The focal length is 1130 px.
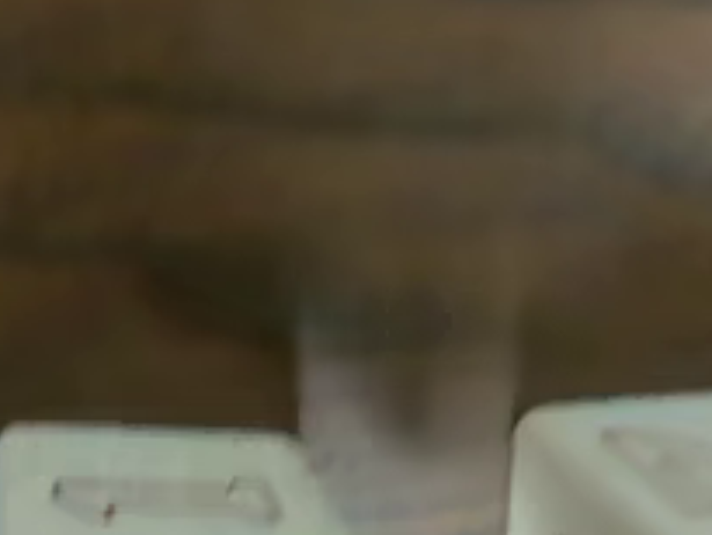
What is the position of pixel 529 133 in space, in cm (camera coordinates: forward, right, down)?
(10.9, 1.6, -1.3)

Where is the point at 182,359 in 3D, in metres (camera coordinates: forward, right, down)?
(0.105, -0.017, 0.009)

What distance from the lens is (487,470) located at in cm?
11.8

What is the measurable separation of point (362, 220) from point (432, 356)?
16 mm

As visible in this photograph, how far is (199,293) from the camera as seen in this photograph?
4.09 inches

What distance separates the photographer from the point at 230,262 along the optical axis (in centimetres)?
10.4

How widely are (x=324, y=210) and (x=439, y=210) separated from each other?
0.011 m

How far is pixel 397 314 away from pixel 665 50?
0.035 metres

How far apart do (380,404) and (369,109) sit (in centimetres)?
2.9

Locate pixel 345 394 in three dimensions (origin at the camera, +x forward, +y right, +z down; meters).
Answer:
(0.111, -0.002, 0.012)

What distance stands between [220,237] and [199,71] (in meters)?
0.015

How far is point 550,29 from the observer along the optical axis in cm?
10.7

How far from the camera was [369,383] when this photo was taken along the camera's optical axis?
112mm

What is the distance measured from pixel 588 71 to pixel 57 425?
59 mm

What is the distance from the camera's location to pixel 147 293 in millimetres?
102

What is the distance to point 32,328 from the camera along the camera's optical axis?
0.328 ft

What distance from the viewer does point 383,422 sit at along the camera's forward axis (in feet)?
0.371

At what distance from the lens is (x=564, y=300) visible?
0.115 m
